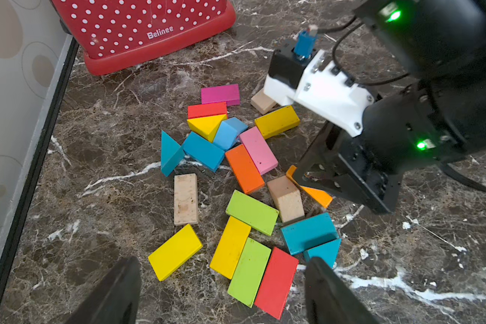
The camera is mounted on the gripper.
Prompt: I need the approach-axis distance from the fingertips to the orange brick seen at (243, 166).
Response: About 0.218 meters

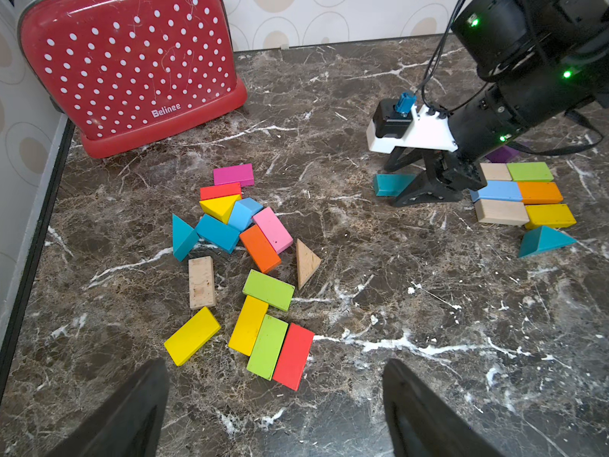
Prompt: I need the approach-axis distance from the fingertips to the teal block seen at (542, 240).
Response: About 0.219 meters

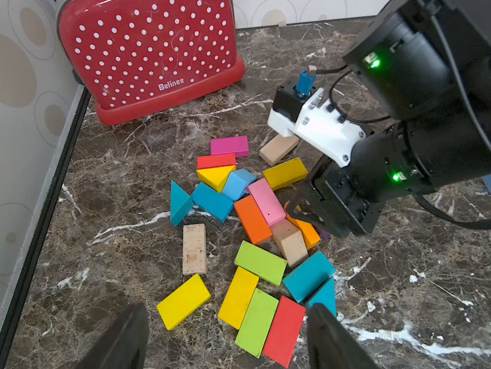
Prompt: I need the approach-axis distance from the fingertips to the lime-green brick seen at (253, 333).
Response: About 0.113 meters

